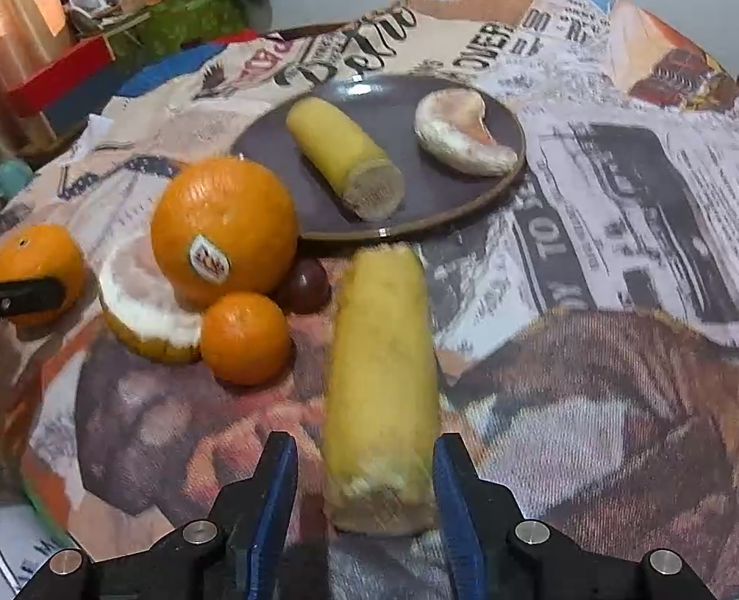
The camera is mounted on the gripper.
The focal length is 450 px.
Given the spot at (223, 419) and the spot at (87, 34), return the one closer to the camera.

the spot at (223, 419)

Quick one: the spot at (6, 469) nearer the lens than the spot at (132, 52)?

yes

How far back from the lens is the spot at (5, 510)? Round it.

approx. 6 in

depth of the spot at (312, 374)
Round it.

approx. 7 in

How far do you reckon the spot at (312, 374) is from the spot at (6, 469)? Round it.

approx. 7 in

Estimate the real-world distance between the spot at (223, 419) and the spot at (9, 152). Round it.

approx. 75 in

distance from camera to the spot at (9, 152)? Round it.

approx. 52 in

